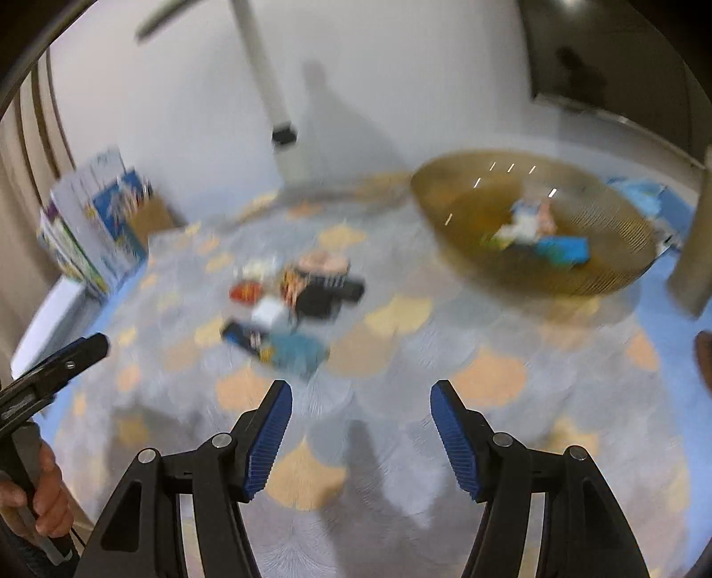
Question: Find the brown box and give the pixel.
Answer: x=151, y=219

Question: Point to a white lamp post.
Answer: x=276, y=102

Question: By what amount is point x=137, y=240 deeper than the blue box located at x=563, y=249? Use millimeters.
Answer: 238 mm

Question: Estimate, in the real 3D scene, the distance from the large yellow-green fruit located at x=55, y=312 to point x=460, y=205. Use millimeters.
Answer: no large yellow-green fruit visible

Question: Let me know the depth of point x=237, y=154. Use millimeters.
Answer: 403 mm

